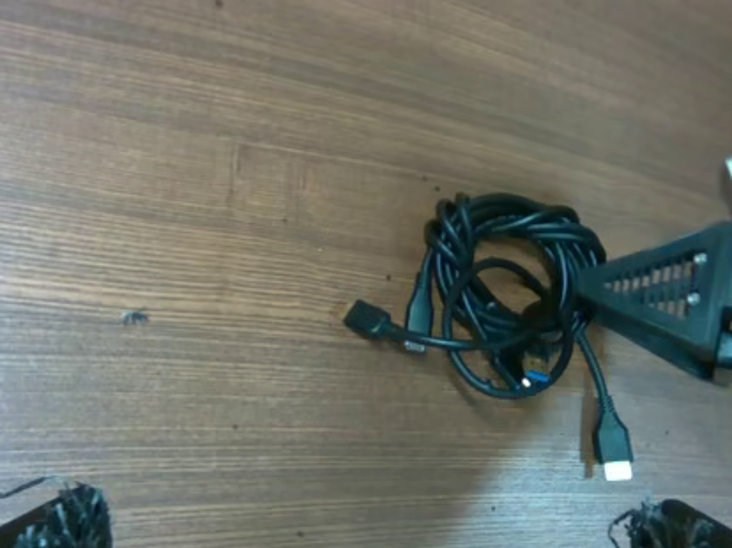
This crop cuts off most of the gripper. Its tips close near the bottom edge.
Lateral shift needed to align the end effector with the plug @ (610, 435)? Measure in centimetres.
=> 13.8 centimetres right
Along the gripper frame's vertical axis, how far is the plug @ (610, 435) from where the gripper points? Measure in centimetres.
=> 14.6 centimetres down
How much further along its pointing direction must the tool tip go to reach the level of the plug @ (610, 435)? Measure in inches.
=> 8.4 inches
